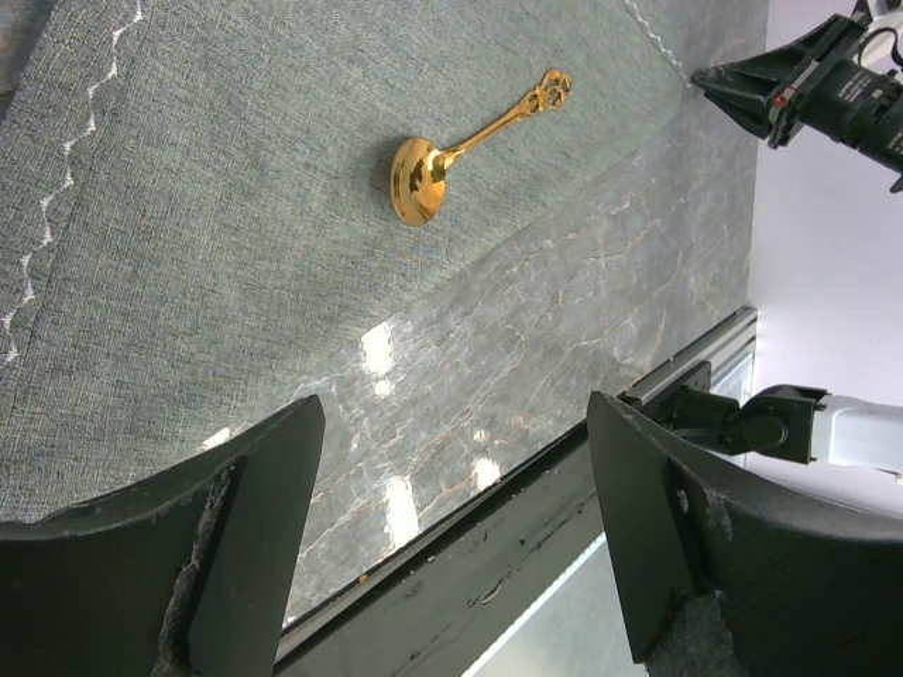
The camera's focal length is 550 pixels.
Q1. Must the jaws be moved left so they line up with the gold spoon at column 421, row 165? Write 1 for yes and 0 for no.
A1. 1

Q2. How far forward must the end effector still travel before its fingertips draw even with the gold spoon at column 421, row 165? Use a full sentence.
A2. In the pointing direction, the distance still to close between the jaws and the gold spoon at column 421, row 165 is 17.0 centimetres.

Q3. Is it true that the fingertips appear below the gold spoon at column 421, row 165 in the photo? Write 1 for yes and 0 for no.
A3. 1.

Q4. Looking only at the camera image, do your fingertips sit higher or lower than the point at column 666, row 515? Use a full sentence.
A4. The fingertips are higher in the camera image.

